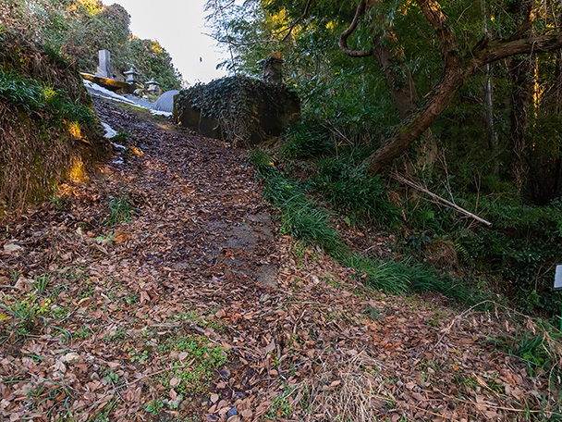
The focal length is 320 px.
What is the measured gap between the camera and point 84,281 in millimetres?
2701

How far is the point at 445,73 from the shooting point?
4360 mm

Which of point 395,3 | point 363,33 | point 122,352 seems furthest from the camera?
point 363,33

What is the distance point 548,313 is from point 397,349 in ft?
12.7

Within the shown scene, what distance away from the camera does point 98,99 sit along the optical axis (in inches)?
289

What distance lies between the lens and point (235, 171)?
560 cm

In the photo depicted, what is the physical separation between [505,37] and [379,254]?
10.6ft

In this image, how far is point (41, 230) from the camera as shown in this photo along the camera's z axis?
3.08 metres

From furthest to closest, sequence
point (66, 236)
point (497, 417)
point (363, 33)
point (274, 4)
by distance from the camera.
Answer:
point (274, 4) > point (363, 33) > point (66, 236) > point (497, 417)

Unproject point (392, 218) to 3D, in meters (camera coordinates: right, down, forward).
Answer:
(1.74, 0.12, 5.00)

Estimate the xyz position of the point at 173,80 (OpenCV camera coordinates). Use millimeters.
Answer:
(-5564, -6762, 16742)

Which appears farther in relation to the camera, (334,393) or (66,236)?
(66,236)

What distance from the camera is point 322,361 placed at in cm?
224

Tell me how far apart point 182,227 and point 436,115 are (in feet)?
12.6

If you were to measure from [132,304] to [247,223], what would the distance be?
1853 millimetres

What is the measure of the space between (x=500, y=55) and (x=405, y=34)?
138cm

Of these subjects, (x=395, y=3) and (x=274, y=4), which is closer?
(x=395, y=3)

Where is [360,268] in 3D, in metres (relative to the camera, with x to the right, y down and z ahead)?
(0.95, 0.69, 3.82)

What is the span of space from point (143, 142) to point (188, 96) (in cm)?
241

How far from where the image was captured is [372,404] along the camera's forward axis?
191 centimetres

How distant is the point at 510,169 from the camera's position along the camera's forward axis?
601 centimetres

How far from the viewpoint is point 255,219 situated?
4323 mm

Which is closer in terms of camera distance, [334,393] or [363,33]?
[334,393]
